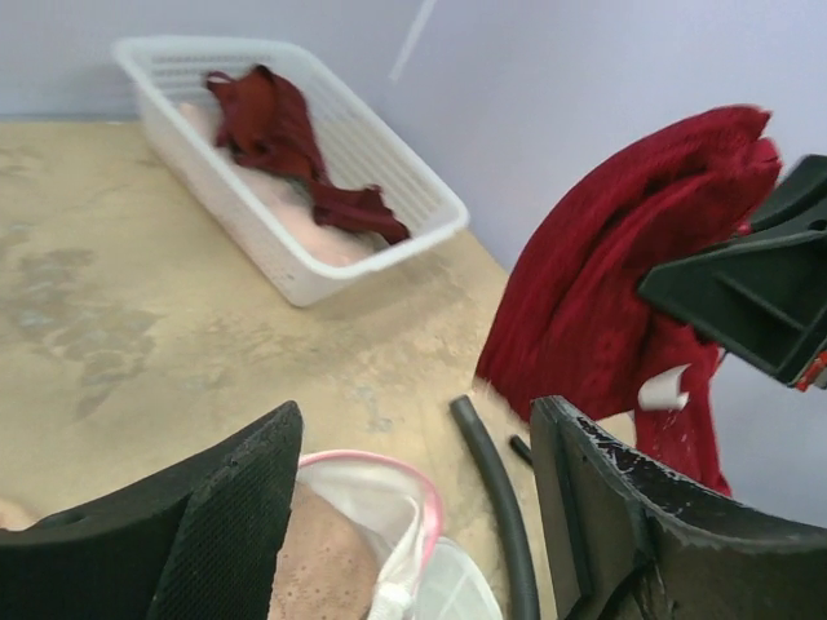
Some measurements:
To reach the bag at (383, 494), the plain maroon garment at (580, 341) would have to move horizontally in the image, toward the left.
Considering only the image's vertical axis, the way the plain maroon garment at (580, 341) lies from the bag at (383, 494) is up.
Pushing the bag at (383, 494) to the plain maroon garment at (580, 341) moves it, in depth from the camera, closer
